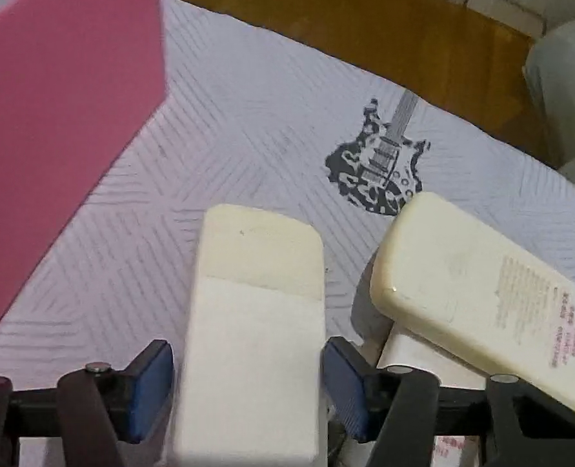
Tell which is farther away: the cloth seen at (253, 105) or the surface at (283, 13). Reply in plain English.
Between the cloth seen at (253, 105) and the surface at (283, 13), the object deeper in the scene is the surface at (283, 13).

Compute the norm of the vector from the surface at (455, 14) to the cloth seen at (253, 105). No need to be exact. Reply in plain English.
Between the surface at (455, 14) and the cloth seen at (253, 105), the distance is 175 cm.

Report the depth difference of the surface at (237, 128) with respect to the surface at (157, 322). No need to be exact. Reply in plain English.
The surface at (237, 128) sits deeper in the scene than the surface at (157, 322), by 6 cm.

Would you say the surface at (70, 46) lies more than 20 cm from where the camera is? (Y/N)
N

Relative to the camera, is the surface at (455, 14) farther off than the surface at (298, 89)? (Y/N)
Y

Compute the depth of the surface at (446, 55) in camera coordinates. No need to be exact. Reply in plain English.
Relative to the camera, the surface at (446, 55) sits at a depth of 150 cm.

